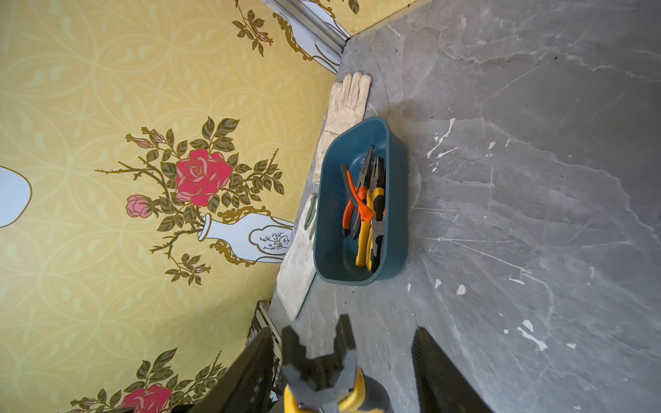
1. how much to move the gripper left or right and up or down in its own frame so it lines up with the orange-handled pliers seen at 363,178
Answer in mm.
45 right / 54 down
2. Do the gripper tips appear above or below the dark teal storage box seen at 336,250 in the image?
below
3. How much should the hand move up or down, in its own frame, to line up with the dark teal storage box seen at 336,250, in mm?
168 down
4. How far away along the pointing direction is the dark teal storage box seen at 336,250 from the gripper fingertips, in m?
0.286
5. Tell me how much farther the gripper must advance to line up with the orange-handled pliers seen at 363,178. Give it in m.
0.332
